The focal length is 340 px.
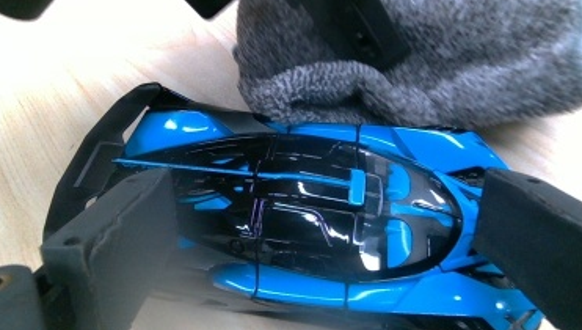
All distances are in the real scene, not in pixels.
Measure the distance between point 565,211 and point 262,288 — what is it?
0.233 feet

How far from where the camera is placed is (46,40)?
20.5 centimetres

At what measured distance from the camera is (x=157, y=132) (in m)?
0.12

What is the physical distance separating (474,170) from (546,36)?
0.194ft

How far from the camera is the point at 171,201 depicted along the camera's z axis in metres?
0.08

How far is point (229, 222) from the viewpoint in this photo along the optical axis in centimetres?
9.7

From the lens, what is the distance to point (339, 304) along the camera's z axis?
9.0 cm

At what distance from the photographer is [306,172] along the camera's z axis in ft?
0.33

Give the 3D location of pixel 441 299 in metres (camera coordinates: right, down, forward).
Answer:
(0.039, 0.035, 0.088)

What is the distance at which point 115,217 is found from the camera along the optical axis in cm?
6.3

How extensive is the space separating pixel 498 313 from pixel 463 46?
94 mm

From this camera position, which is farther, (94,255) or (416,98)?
(416,98)

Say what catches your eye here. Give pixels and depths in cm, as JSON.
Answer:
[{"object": "sock", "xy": [480, 52], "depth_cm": 12.8}]

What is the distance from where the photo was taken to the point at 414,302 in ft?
0.29

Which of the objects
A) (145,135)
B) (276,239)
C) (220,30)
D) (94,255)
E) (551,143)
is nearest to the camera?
(94,255)

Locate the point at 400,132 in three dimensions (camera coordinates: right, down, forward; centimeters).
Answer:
(3.7, -1.1, 11.5)

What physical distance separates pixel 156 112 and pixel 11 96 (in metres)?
0.12

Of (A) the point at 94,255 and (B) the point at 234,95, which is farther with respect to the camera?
(B) the point at 234,95
